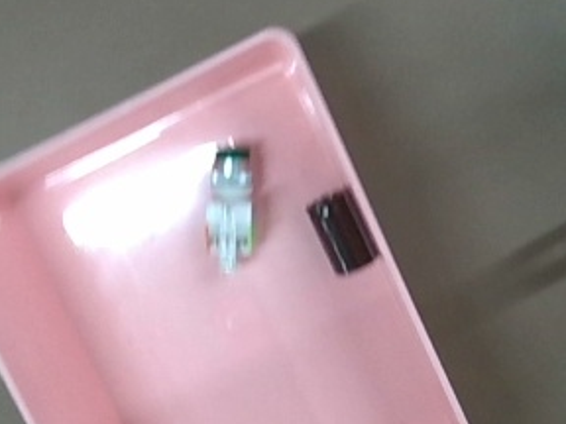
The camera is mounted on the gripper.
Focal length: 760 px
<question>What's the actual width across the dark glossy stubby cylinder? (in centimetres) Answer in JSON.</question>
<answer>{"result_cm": 3.2}</answer>
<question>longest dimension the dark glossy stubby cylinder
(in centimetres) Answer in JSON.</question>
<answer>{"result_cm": 5.1}</answer>
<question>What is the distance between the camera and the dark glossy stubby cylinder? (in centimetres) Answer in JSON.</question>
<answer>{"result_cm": 49.9}</answer>
